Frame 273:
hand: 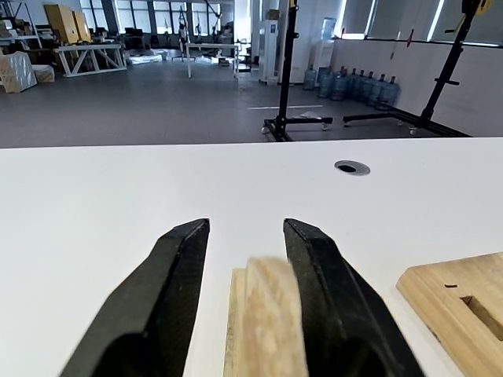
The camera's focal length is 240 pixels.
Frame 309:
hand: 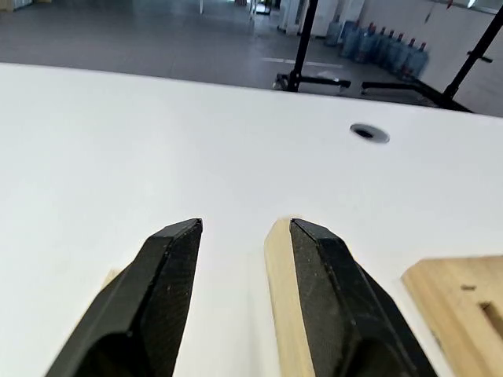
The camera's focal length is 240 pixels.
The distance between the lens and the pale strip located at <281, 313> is 14.7 centimetres.
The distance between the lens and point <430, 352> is 15.0 centimetres.
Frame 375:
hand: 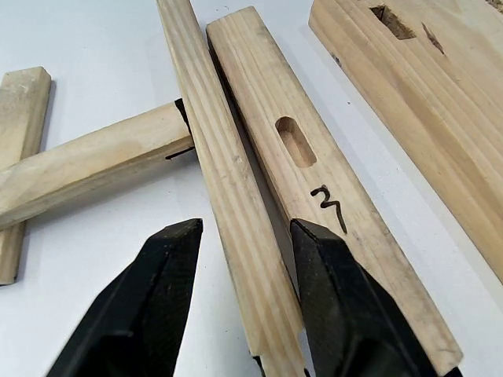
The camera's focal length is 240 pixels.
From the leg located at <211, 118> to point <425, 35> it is 14.0 centimetres.
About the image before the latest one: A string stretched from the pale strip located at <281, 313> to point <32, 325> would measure 14.3 centimetres.
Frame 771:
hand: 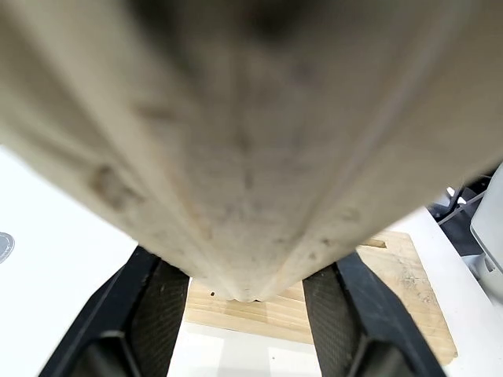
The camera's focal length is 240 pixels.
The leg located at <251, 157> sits 3.6 centimetres from the camera.
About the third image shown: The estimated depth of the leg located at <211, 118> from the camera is 12.1 centimetres.
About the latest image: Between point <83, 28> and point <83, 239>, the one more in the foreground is point <83, 28>.
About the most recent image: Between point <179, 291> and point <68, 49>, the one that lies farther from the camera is point <179, 291>.
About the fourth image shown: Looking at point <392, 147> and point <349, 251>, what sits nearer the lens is point <392, 147>.
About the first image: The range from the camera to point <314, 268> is 6.4 centimetres.
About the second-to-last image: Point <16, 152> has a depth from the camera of 13.3 centimetres.
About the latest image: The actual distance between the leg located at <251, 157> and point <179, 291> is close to 5.9 centimetres.
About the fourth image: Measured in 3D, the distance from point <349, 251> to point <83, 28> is 6.2 centimetres.
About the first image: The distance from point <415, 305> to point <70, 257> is 31.9 centimetres.
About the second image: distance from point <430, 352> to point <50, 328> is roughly 22.9 centimetres
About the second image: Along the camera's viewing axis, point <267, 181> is 25.3 centimetres out.
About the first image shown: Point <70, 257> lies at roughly 23.6 centimetres from the camera.
